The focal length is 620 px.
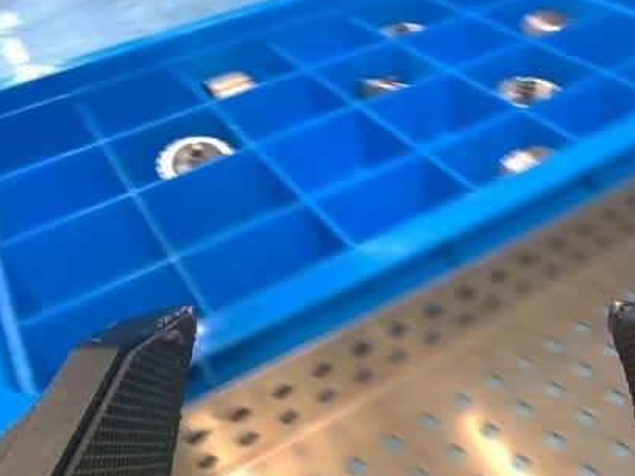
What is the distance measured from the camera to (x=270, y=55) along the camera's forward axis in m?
0.393

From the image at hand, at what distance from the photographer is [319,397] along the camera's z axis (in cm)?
21.8

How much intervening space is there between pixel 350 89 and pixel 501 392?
20.1 centimetres

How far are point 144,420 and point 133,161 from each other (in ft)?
0.832

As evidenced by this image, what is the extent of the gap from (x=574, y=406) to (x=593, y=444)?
0.050 feet

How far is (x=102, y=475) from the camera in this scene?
0.220 ft

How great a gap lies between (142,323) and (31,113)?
0.928 ft

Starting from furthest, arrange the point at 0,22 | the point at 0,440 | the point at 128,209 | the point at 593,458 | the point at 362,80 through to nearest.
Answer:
the point at 0,22 > the point at 362,80 > the point at 128,209 > the point at 593,458 > the point at 0,440

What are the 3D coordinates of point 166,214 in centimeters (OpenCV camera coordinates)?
(-6.8, -1.1, 28.1)

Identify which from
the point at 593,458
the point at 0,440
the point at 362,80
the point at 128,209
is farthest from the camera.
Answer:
the point at 362,80

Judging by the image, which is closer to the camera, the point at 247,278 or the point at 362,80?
the point at 247,278

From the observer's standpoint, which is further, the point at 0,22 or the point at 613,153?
the point at 0,22

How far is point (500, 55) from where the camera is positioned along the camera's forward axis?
1.119 ft

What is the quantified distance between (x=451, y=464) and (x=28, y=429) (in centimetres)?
17.2

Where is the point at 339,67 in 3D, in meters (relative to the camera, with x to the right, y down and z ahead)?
(0.012, -0.097, 0.355)

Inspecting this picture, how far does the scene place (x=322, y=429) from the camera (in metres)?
0.222

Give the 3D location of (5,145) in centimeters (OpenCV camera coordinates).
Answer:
(-16.4, -4.8, 32.9)

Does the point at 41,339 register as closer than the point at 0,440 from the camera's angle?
No

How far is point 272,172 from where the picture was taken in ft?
0.921

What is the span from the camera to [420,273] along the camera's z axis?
0.222 metres

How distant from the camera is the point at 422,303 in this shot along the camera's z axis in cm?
22.1

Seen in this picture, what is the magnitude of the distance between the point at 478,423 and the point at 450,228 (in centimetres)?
7.1

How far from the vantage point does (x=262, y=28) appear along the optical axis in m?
0.387
